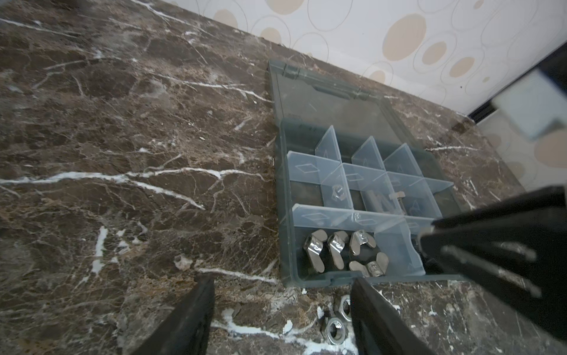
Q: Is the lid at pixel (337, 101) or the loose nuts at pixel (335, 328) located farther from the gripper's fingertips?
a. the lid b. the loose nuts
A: a
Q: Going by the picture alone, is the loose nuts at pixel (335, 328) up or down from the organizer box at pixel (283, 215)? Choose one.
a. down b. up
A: a
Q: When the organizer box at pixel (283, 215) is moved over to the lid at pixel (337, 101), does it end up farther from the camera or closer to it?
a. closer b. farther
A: b
